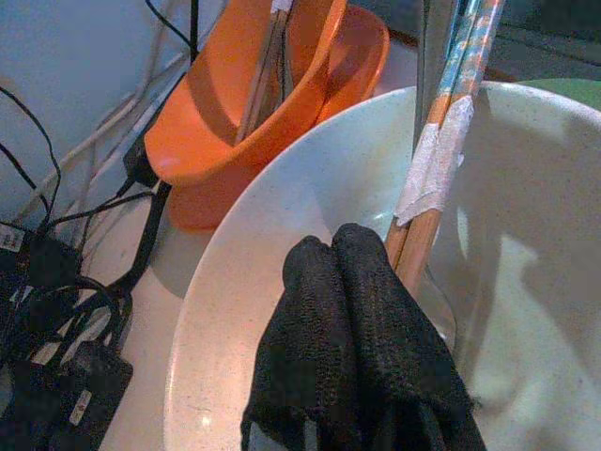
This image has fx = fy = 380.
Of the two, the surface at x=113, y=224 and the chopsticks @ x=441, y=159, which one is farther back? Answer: The surface at x=113, y=224.
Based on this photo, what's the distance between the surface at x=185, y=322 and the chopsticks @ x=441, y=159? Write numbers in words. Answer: One hundred seventeen millimetres.
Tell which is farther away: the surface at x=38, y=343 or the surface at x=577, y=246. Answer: The surface at x=38, y=343.
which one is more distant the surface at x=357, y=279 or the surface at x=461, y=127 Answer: The surface at x=461, y=127.
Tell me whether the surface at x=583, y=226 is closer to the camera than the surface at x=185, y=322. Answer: Yep.
